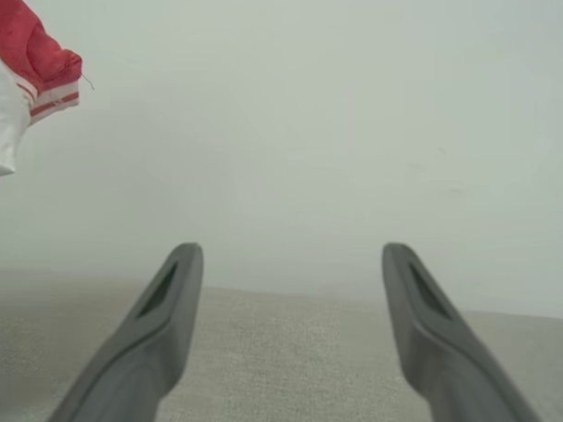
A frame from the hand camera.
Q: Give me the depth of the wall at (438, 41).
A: 0.514 m
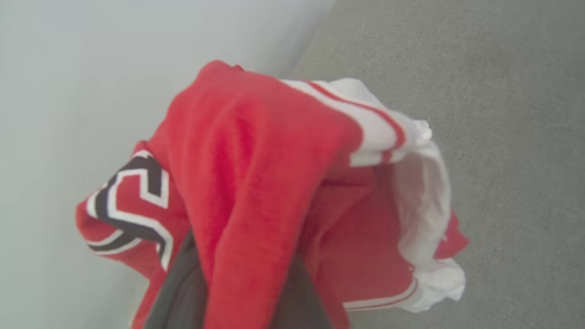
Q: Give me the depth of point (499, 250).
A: 0.303 m
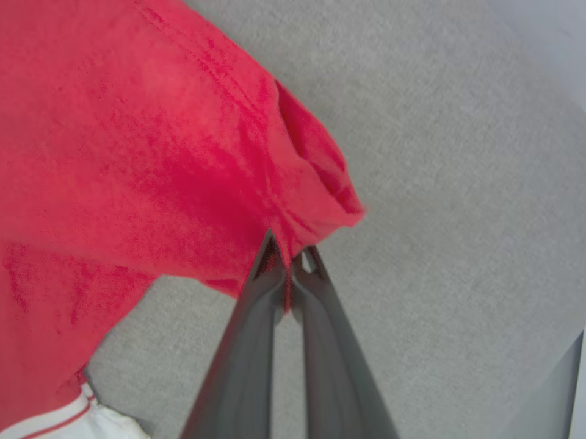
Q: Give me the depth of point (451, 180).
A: 0.209 m
